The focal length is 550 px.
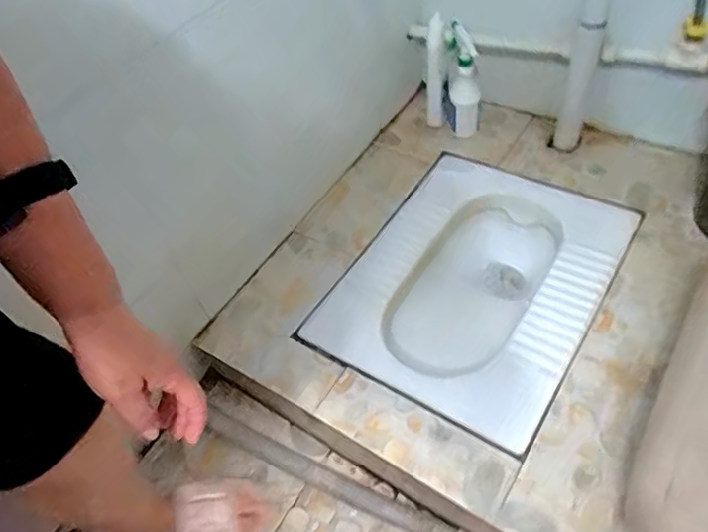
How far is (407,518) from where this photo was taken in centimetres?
81.0

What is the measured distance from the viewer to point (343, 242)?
41.80 inches

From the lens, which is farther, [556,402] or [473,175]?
[473,175]

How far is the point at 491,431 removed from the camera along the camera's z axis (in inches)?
31.09

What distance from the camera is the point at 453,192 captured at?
1.123 meters

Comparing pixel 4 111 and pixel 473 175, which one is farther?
pixel 473 175

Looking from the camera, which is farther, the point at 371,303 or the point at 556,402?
the point at 371,303

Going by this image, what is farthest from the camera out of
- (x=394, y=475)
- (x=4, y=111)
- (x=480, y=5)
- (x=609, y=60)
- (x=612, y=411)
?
(x=480, y=5)

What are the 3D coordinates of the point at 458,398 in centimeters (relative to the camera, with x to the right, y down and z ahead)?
(15.8, 20.0, 83.4)

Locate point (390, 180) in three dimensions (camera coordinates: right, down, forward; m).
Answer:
(0.075, -0.179, 1.152)

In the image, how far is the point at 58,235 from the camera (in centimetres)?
37.3

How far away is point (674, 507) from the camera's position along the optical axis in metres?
0.588

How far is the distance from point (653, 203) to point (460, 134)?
0.407 metres

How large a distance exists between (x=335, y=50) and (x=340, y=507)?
1016 mm

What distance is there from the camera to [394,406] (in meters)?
0.832

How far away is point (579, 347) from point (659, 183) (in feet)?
1.223

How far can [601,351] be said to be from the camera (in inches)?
33.29

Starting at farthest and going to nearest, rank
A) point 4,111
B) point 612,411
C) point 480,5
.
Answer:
point 480,5 → point 612,411 → point 4,111

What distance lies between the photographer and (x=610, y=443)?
753 millimetres

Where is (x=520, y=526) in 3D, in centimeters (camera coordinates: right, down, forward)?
(21.3, 33.3, 70.9)

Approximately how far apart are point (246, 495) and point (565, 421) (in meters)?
0.479

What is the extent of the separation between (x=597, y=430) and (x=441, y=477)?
0.226 m

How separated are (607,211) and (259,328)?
0.664 metres
